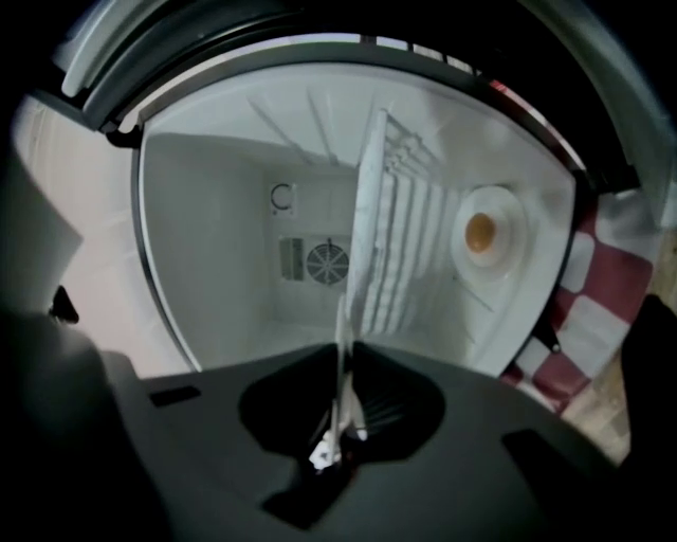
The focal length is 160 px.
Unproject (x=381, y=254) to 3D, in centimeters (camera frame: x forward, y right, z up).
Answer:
(29.9, 7.4, 2.6)

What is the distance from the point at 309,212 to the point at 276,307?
22.4 centimetres

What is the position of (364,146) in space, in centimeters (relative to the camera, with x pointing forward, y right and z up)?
(14.6, 2.3, 13.0)

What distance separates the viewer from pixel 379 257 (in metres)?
0.302

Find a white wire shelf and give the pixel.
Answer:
(368,212)

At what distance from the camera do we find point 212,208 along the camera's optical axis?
0.153 metres

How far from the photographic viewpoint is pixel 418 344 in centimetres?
32.5

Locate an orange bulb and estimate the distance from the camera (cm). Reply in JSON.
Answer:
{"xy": [481, 233], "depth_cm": 18.1}

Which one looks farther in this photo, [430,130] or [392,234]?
[392,234]

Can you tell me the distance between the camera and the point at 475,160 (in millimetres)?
121

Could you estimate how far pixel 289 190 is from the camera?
0.255 m

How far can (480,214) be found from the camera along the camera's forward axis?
18.1 centimetres

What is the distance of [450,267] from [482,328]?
0.133 metres

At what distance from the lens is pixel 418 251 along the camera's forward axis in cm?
29.6

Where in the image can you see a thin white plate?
[344,348]

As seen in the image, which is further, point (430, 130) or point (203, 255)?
point (203, 255)

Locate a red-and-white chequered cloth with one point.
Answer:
(592, 317)

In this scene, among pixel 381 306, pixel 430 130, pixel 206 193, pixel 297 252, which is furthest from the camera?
pixel 381 306

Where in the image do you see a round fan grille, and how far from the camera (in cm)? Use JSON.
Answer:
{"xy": [328, 263], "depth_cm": 29.4}

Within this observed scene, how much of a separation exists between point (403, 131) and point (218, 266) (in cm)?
25.3

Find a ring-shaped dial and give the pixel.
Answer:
(280, 197)

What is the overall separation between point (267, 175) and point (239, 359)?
324 mm

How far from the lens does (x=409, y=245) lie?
0.292 meters
